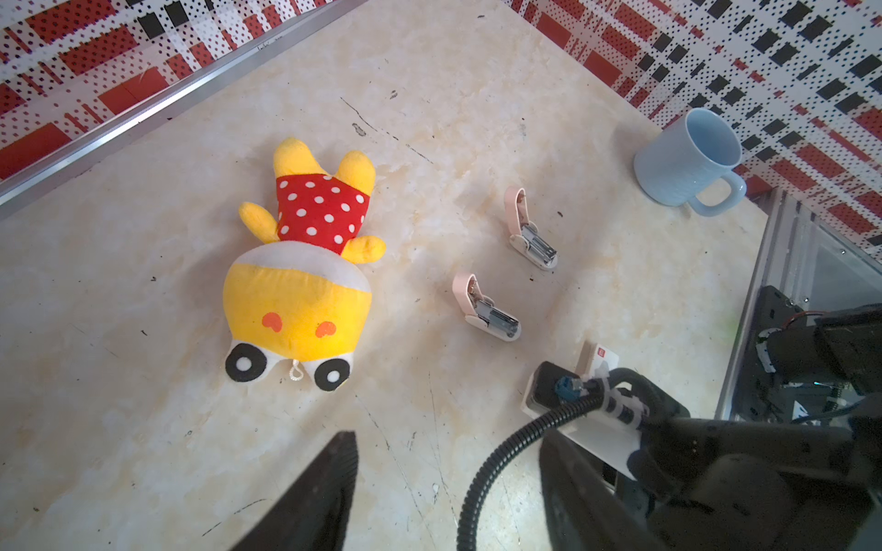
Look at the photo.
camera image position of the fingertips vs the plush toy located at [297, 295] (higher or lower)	lower
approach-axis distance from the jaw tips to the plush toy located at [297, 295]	5.9 in
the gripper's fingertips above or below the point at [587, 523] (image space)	above
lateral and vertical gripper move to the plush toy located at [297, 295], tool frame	left by 4.5 in, down by 1.4 in
